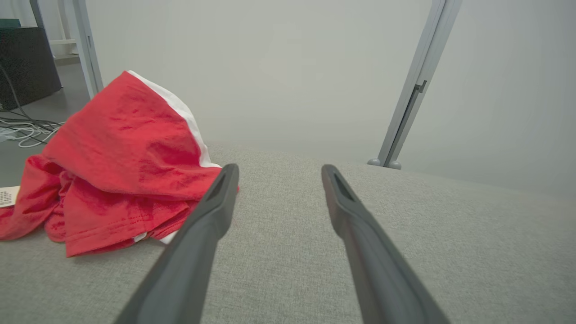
Q1. Distance of pixel [162, 305] from the lens in centimetres? Leave out the unit.
A1. 5.1

Q2. How far does the camera sit from pixel [410, 175] in centimetres? Leave out the unit.
A2. 41.4

Q3. What depth would a depth sensor at the camera report for pixel [95, 79] in centimetres? Leave out the unit.
A3. 74.5

Q4. How much larger is the depth of pixel [123, 215] than that of pixel [105, 308] in centimetres? Leave out the unit.
A4. 3.0

Q5. If I'm looking through this camera, how far away is pixel [114, 208] in centimetres? Leave out the unit.
A5. 19.9

Q6. What is the depth value of pixel [533, 146] in centimetres? Leave out the unit.
A6. 62.6

